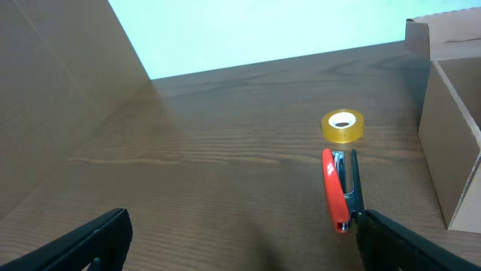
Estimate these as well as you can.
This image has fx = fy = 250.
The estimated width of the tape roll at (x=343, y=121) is 0.05 metres.
